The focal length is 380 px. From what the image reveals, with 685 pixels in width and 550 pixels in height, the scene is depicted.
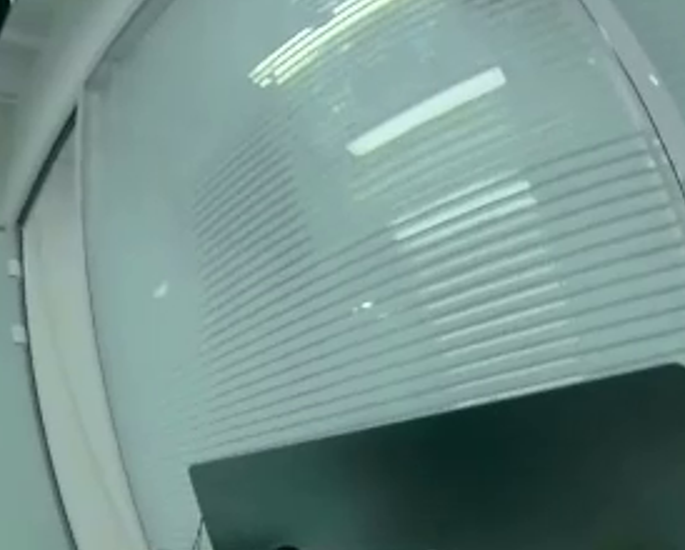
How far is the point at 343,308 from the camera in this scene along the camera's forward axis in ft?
1.732

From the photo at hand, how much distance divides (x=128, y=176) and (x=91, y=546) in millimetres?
1415

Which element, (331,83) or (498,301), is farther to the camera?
(331,83)

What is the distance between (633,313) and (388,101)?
42.1 cm

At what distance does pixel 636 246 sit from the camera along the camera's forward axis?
341 millimetres

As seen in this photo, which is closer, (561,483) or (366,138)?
(561,483)

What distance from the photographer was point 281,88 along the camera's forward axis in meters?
0.688

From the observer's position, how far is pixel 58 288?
4.387 feet

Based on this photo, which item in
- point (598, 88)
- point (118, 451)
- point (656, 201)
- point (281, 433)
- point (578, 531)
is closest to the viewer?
point (578, 531)

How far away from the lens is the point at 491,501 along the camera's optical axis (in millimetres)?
339

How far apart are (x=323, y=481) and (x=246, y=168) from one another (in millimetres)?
540

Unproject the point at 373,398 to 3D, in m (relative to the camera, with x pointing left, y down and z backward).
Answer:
(-0.039, 0.159, -0.475)

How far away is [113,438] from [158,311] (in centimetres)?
40.7

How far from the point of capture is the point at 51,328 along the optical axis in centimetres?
138.0

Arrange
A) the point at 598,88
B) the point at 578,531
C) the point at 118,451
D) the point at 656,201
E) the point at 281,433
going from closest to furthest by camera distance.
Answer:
the point at 578,531 < the point at 656,201 < the point at 598,88 < the point at 281,433 < the point at 118,451

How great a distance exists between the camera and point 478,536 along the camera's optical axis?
1.105 ft

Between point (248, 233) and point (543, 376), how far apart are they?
1.673ft

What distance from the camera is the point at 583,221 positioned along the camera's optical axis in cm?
37.7

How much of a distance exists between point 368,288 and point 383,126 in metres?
0.230

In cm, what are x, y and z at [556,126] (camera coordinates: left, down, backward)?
(-23.6, -18.6, -41.3)

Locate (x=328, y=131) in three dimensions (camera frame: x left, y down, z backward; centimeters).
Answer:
(2.3, -22.0, -60.4)

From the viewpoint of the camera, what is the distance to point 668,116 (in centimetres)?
33.6

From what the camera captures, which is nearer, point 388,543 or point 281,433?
point 388,543
